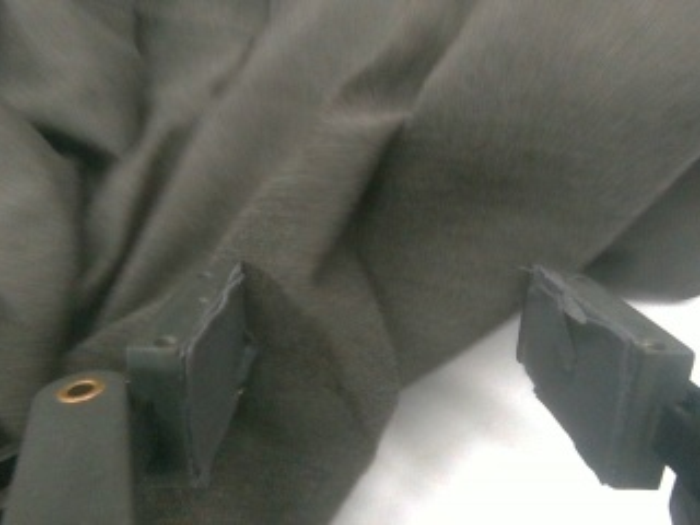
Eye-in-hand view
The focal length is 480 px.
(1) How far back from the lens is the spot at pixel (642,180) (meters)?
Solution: Maybe 0.093 m.
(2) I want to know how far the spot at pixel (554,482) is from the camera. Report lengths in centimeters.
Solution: The camera is 13.9 cm from the spot at pixel (554,482).
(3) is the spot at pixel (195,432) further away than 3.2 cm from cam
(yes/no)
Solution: Yes.
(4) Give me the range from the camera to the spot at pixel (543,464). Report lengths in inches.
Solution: That's 5.6 in.
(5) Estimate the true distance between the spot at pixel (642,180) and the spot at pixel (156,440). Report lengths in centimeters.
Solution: Roughly 9.7 cm in a straight line.
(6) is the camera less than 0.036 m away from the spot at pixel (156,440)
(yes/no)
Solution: No.
